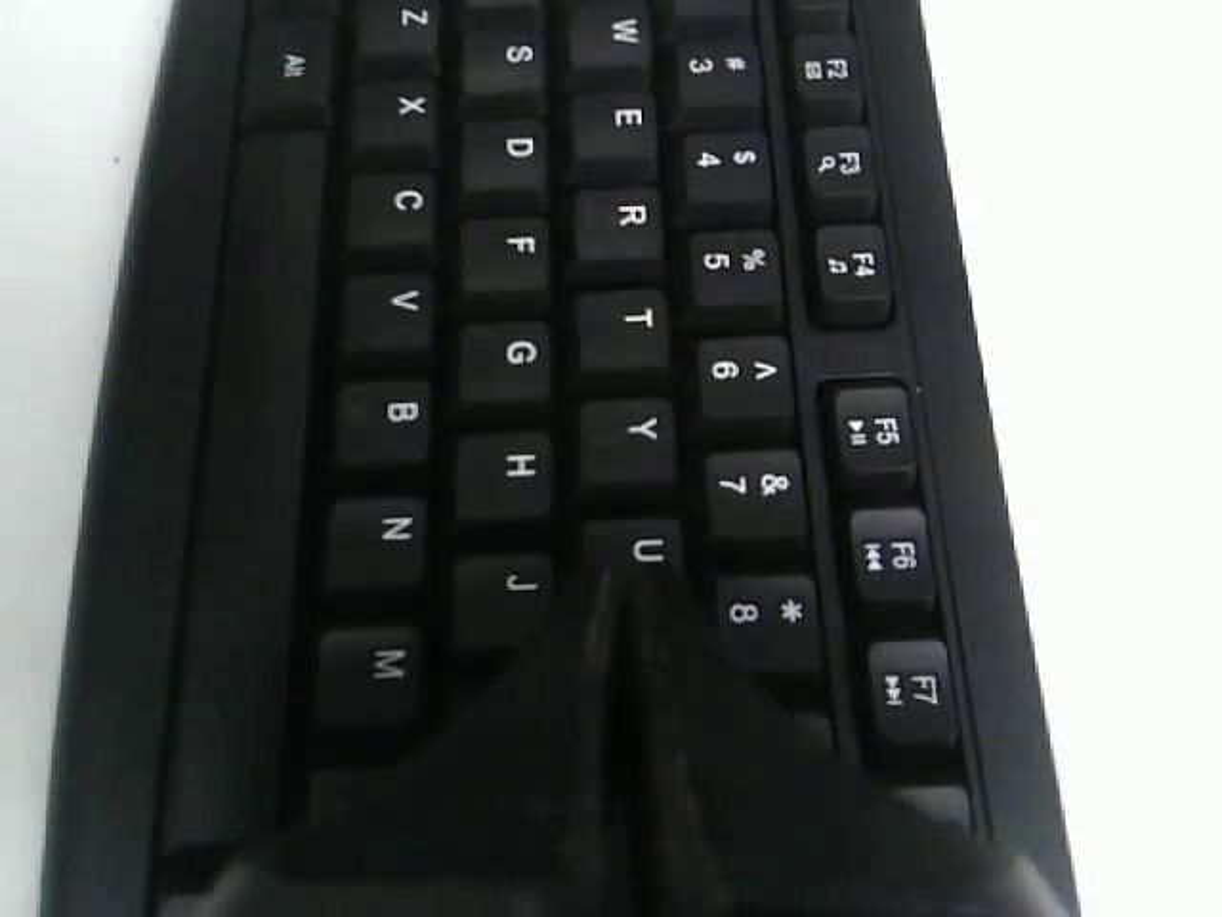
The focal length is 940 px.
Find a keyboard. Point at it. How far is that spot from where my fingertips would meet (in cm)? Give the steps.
Where the fingertips would meet: pixel (622, 684), depth ≈ 12.0 cm
Keyboard: pixel (510, 295), depth ≈ 15.5 cm
Ahead = object depth - fingertip depth = 15.5 - 12.0 = 3.5 cm
Right of the fingertips ≈ -1.8 cm
Down from the fingertips ≈ -5.4 cm
Straight-line distance = sqrt(ahead^2 + right^2 + down^2) = sqrt(3.5^2 + (-1.8)^2 + (-5.4)^2) = 6.7 cm
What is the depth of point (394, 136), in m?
0.165
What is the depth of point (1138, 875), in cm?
14.5
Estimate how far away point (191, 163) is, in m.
0.169
